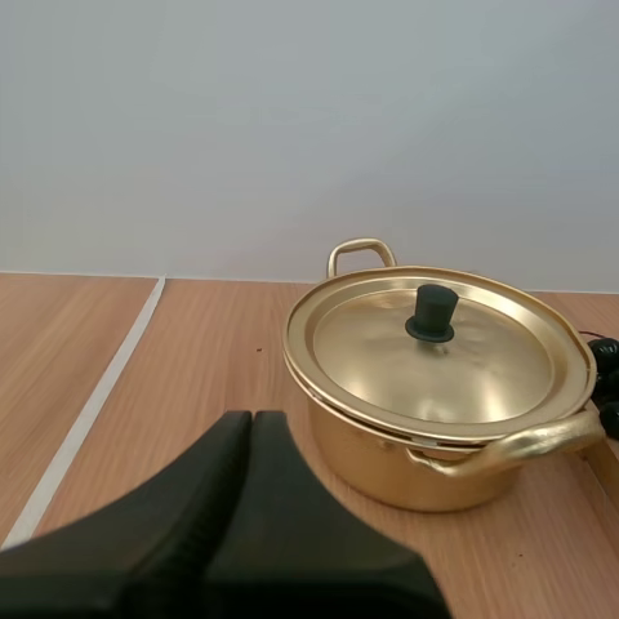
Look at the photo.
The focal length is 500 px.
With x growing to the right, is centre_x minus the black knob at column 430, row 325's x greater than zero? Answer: No.
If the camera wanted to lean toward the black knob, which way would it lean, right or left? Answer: Right.
